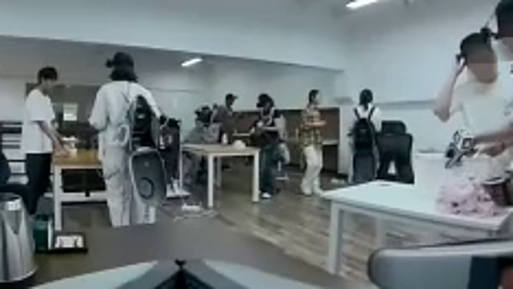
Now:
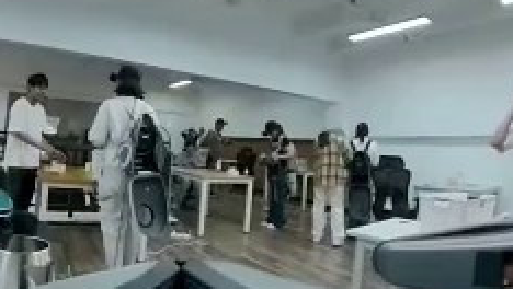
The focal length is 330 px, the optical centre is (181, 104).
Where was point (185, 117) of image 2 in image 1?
[197, 94]
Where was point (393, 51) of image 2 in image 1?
[395, 15]
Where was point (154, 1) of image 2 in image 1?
out of view
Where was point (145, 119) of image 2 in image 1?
[139, 100]
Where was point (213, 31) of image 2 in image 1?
[212, 10]
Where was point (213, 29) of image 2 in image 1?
[212, 8]
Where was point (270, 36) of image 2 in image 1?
[270, 9]
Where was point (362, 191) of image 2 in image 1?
[366, 157]
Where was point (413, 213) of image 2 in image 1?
[413, 179]
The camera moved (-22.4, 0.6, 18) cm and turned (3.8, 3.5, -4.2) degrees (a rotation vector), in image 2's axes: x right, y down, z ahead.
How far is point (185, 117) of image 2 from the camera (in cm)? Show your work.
In image 1: (197, 94)
Lens distortion: small
With the camera's turn undone = (197, 94) rotated by (-3.8, -3.5, 4.2) degrees = (177, 116)
Disparity in x = 177 - 185 = -8 px, too small to triangulate
Depth: about 612.3 cm
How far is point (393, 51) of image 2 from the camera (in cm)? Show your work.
In image 1: (395, 15)
Lens distortion: too large to triangulate
Depth: about 525.6 cm
